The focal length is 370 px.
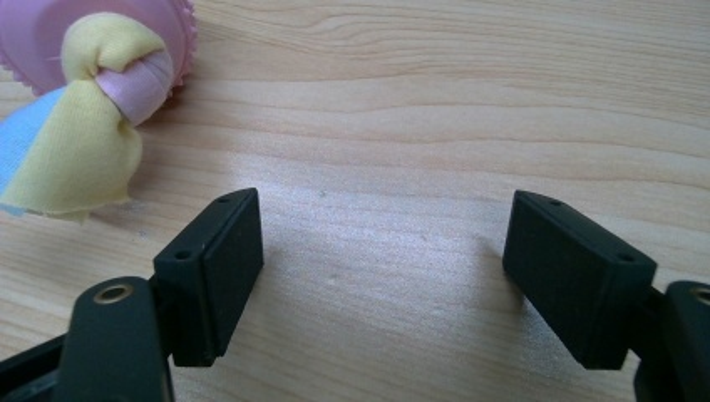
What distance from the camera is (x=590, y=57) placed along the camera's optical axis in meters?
0.14

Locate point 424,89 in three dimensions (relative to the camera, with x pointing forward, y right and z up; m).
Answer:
(0.134, 0.026, 0.041)

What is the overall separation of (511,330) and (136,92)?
112mm

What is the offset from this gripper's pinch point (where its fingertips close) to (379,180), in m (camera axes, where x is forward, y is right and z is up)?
(0.003, -0.001, 0.013)

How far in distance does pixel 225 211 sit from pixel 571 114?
12.1cm

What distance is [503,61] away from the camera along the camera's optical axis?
142 mm

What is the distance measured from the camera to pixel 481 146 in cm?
12.2

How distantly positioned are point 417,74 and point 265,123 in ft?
0.20

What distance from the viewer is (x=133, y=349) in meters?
0.05

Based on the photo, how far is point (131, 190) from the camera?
0.11 metres

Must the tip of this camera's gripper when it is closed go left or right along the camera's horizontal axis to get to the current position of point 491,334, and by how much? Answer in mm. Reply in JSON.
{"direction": "right", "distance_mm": 26}

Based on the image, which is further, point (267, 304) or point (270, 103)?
point (270, 103)

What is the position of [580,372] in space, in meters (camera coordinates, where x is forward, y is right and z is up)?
(0.088, 0.055, -0.042)

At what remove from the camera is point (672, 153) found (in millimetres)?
121

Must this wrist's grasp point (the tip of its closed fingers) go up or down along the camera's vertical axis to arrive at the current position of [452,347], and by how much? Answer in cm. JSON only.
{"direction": "down", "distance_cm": 3.0}

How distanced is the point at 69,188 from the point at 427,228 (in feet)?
0.30

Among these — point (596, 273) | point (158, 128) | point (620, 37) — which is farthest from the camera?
point (620, 37)

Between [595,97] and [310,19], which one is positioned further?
[310,19]

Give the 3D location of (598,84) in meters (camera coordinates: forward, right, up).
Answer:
(0.136, 0.092, 0.044)

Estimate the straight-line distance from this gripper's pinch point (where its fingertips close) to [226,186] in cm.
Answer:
5.0

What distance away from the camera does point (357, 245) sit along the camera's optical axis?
104 millimetres

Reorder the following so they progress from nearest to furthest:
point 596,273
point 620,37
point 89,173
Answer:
point 596,273 < point 89,173 < point 620,37

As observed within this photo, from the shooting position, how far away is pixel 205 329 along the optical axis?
0.203 ft

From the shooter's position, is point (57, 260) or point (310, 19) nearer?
point (57, 260)

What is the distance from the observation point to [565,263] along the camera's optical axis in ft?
0.23

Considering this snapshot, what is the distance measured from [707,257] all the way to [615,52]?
0.283 feet

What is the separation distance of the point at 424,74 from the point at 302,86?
0.152 feet
